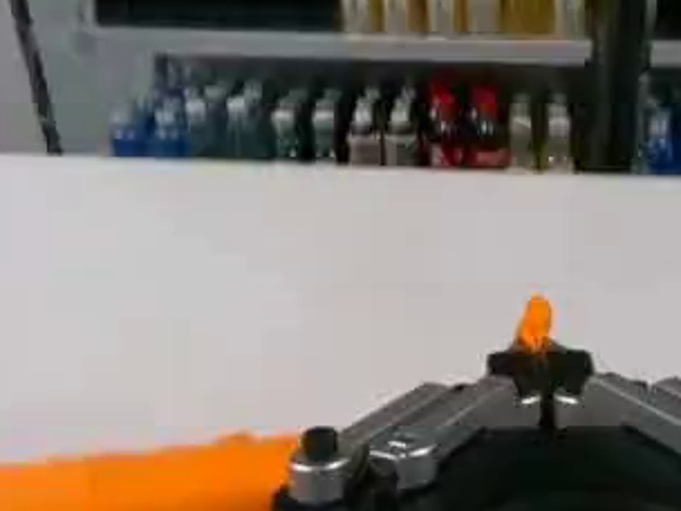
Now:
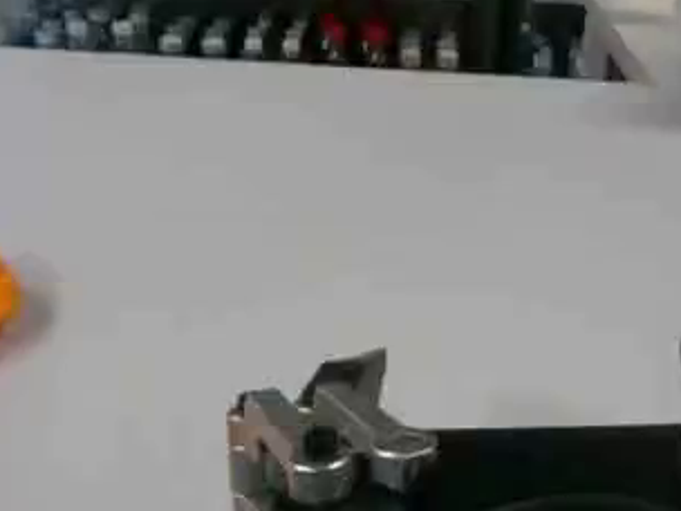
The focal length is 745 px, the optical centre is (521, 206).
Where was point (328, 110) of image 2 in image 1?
[457, 232]
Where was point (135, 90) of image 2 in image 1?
[251, 211]
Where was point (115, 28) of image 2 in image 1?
[230, 104]
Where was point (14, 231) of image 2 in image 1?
[120, 415]
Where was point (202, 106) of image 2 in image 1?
[322, 230]
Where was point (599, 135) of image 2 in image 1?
out of view
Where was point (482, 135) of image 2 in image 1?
[635, 262]
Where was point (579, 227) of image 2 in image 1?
out of view
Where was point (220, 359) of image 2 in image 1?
out of view
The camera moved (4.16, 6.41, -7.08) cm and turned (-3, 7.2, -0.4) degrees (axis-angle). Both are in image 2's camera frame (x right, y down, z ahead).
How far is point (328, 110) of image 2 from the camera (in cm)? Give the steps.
Match in image 1: (457, 232)
Lens distortion: small
Corrected for the turn = (457, 232) rotated by (3, -7.2, 0.4) degrees = (361, 192)
Disparity in y = 192 − 110 = 82 px
Pixels from centre = 192 − 206 = -14 px
Depth = (focal length × move down − pixels from centre × move ahead) ÷ disparity = (745 × 6.41 − (-14) × (-7.08)) ÷ 82 = (4775.45 − 99.12) ÷ 82 = 4676.33 ÷ 82 = 57.0 cm
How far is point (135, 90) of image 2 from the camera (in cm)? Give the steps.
Match in image 1: (251, 211)
Lens distortion: small
Corrected for the turn = (251, 211) rotated by (3, -7.2, 0.4) degrees = (139, 169)
Disparity in y = 169 − 90 = 79 px
Pixels from centre = 169 − 206 = -37 px
Depth = (focal length × move down − pixels from centre × move ahead) ÷ disparity = (745 × 6.41 − (-37) × (-7.08)) ÷ 79 = (4775.45 − 261.96) ÷ 79 = 4513.49 ÷ 79 = 57.1 cm
